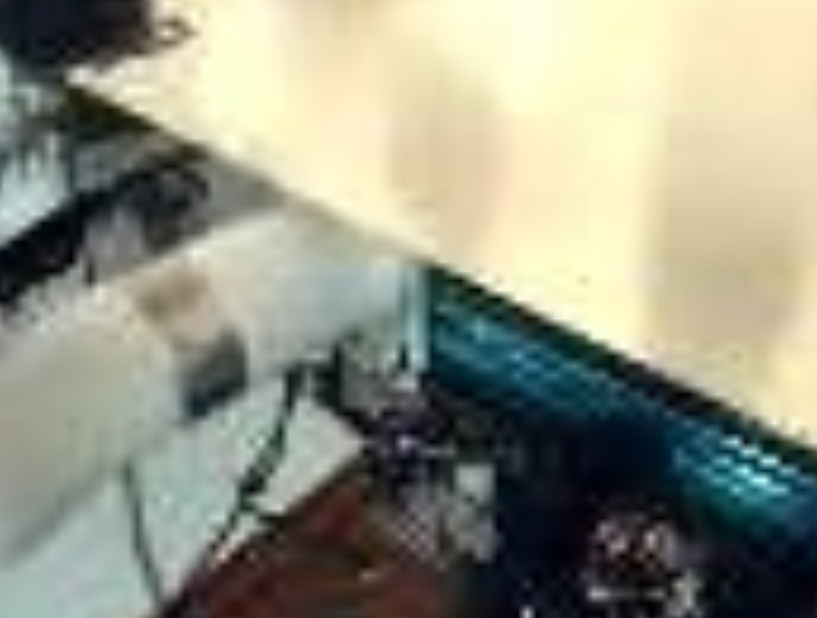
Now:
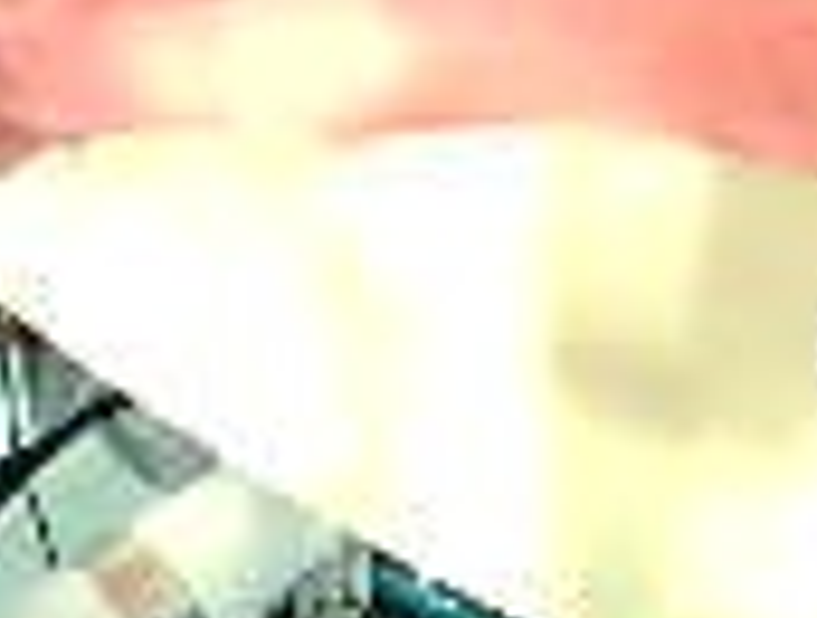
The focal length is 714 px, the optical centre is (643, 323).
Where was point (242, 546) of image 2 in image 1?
[291, 278]
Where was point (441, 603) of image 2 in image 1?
[506, 345]
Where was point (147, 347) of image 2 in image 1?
[214, 80]
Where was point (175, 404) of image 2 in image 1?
[238, 140]
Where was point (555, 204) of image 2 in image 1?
out of view
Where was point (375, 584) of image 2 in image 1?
[432, 348]
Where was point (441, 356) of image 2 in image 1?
[520, 7]
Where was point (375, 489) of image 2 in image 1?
[436, 192]
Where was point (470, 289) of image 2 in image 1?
out of view
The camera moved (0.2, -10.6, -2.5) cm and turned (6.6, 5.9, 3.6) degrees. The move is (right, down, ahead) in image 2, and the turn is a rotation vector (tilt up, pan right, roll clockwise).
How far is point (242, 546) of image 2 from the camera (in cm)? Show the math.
Match in image 1: (291, 278)
Lens distortion: too large to triangulate
Depth by eye ~ 39.2 cm
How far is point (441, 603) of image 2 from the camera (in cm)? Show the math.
Match in image 1: (506, 345)
Lens distortion: too large to triangulate
Depth by eye ~ 45.7 cm
